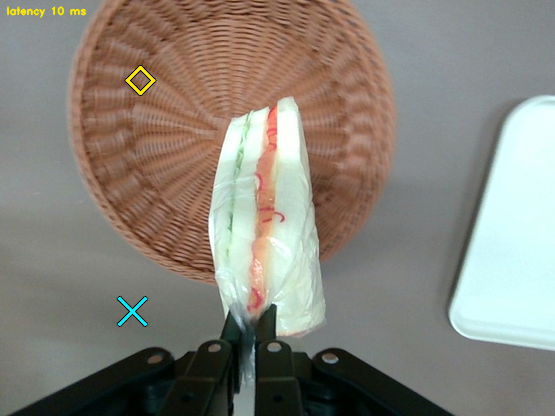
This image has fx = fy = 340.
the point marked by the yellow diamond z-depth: 0.328 m
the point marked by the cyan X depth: 0.424 m
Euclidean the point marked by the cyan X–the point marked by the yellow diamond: 0.277 m
